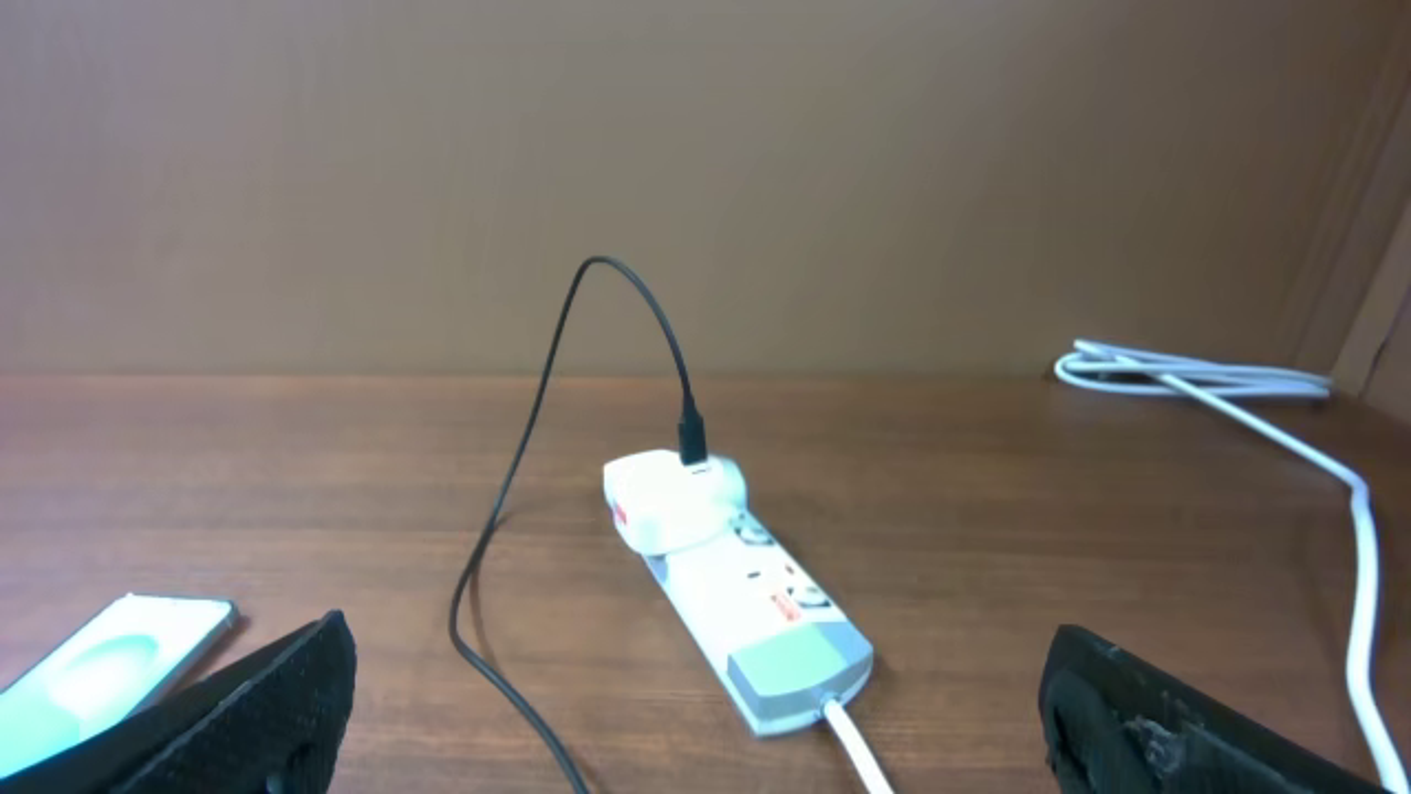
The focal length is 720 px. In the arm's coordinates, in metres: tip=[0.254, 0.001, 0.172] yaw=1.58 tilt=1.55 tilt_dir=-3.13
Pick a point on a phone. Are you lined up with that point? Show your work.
Phone: pixel (135, 649)
Spot straight below the gripper: below the picture
Offset right in the picture ≈ -0.270 m
Offset up in the picture ≈ 0.180 m
Picture right, in the arm's axes = (cos(yaw), sin(yaw)) = (cos(1.58), sin(1.58)) = (-0.009, 1.000)
Picture up, in the arm's axes = (-sin(yaw), cos(yaw)) = (-1.000, -0.009)
Move = offset right × picture right + offset up × picture up = -0.270 × (-0.009, 1.000) + 0.180 × (-1.000, -0.009) = (-0.178, -0.272) m
Target = tip + move = (0.254, 0.001) + (-0.178, -0.272) = (0.076, -0.271) m
Length of the move = √((-0.178)² + (-0.272)²) = 0.325 m
Lined up (within 0.02 m)? 0.325 ≥ 0.02, so no
